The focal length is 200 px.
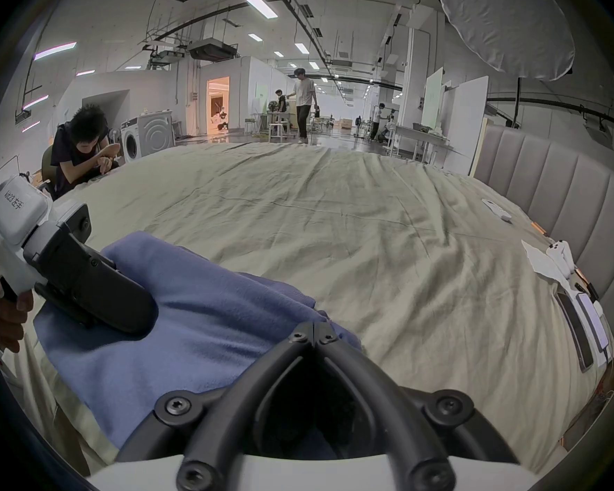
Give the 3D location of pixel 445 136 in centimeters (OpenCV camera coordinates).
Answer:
(245.8, -193.4, 258.0)

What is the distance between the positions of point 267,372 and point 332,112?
748.7 cm

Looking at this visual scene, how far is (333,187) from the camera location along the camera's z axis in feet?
1.302

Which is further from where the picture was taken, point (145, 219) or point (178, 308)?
point (145, 219)

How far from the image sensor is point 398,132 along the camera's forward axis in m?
2.658

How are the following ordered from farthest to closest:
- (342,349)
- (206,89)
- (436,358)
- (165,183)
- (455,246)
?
1. (206,89)
2. (165,183)
3. (455,246)
4. (436,358)
5. (342,349)

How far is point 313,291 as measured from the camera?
0.569ft

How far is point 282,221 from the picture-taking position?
26.7cm

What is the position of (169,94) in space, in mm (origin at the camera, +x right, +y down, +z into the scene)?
(-4942, -5255, 4467)

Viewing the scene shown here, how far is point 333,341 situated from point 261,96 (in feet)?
25.997

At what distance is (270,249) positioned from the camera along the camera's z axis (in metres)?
0.217

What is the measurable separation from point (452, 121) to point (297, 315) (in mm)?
3904

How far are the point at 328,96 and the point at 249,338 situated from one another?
25.084 feet

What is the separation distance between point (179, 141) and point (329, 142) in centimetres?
488.5

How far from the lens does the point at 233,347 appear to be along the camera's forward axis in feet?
0.399

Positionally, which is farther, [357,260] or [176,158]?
[176,158]

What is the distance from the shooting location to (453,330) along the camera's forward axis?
13.7cm

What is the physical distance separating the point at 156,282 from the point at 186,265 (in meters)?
0.035

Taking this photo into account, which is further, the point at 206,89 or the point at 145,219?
the point at 206,89

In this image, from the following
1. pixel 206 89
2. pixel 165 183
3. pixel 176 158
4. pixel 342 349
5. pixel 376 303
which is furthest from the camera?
pixel 206 89

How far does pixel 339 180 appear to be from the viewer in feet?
1.446

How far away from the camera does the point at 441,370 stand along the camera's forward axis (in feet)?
0.357

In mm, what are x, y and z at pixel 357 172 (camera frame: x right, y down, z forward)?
(143, -206, 519)
